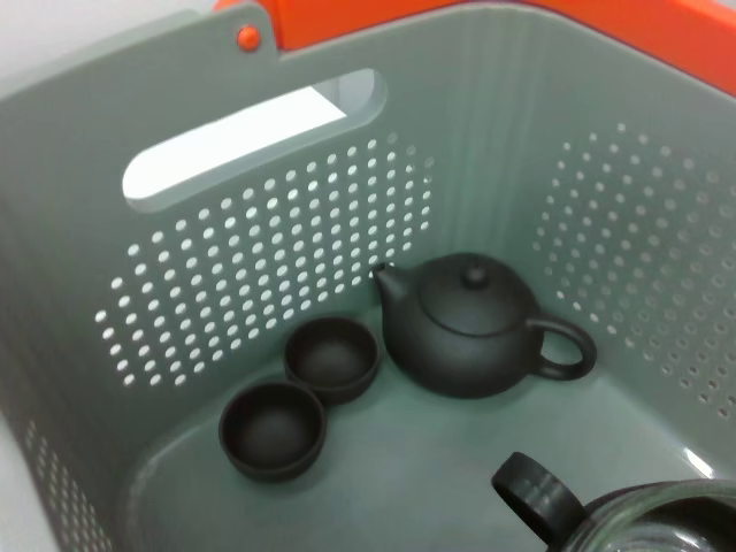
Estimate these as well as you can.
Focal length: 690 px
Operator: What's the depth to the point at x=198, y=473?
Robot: 32.9 centimetres
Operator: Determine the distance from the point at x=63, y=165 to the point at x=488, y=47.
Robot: 17.7 centimetres
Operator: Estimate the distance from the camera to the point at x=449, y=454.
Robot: 33.8 centimetres
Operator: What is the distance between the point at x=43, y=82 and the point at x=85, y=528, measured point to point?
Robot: 14.1 centimetres
